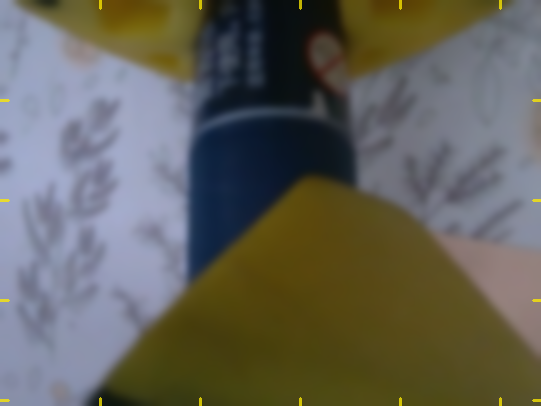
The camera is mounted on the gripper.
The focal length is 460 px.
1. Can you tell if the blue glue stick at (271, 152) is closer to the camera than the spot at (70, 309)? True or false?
true
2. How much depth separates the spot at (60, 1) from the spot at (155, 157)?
10.8cm
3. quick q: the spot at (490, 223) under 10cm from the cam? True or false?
false
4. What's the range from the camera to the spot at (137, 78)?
16.8cm
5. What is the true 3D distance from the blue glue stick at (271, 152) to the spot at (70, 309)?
15.9cm
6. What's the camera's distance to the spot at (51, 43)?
17.1cm
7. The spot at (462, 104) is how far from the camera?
15.4cm
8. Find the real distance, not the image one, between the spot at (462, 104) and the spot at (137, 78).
11.3cm
